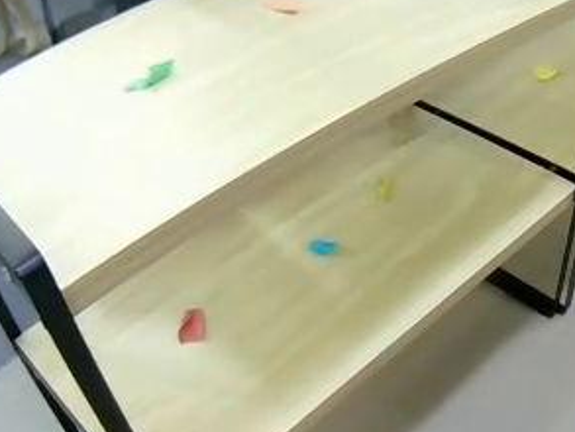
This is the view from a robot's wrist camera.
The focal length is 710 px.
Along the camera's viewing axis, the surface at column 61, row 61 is 38.9 cm out.
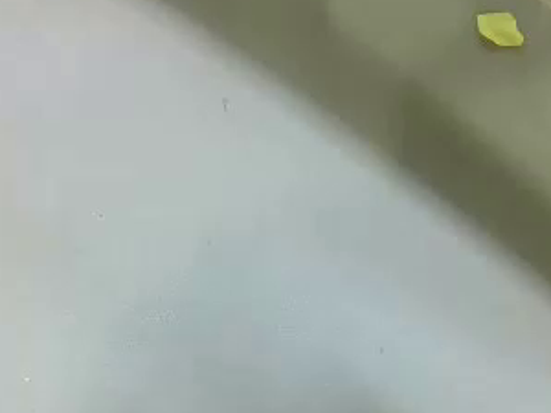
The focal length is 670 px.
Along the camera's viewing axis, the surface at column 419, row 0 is 27.7 cm out.
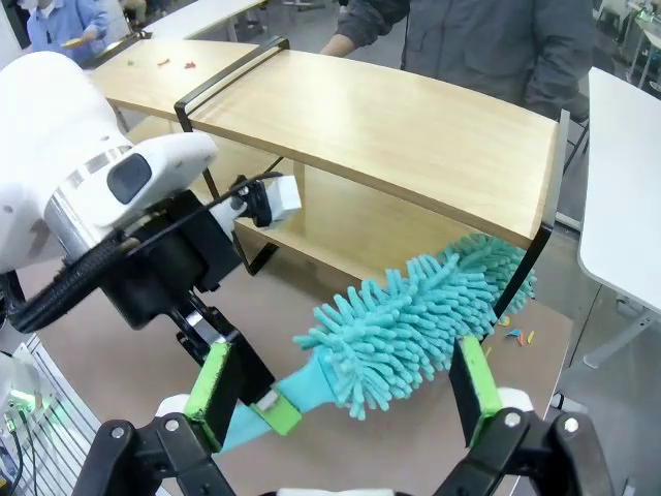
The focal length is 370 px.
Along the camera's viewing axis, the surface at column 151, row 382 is 56.6 cm out.
